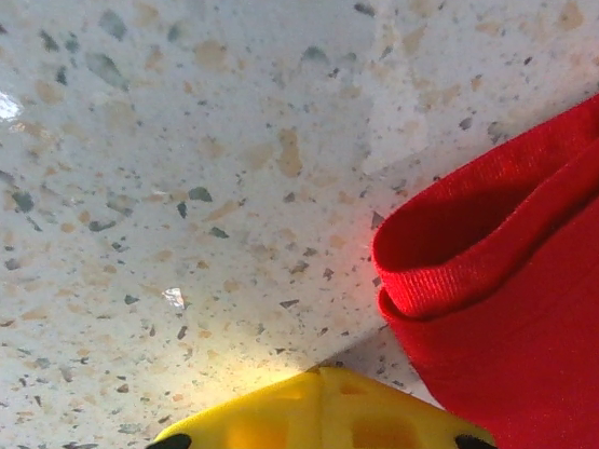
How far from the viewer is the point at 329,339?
84mm

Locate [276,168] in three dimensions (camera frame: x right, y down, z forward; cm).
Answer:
(-0.3, -0.8, 6.4)

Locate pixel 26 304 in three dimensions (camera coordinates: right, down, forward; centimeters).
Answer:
(-4.4, 1.3, 6.9)

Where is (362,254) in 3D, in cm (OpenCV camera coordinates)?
(1.1, 0.5, 7.4)

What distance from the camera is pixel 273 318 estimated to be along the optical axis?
79mm

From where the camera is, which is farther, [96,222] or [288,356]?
[288,356]

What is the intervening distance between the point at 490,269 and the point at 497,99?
26mm

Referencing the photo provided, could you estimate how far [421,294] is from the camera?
6.8 cm

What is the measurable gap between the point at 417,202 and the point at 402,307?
18 mm

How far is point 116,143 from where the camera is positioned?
58 millimetres

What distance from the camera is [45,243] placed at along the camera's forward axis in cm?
6.4

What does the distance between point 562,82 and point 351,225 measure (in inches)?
1.55

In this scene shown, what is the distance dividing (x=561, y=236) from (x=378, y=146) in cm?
3.5

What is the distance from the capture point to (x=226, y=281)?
0.073 meters

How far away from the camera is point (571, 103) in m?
0.065

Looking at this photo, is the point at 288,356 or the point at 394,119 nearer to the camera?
the point at 394,119

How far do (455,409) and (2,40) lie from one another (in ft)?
0.340

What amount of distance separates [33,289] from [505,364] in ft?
0.291

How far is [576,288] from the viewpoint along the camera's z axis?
0.078 m

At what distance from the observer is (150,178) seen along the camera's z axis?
6.2cm
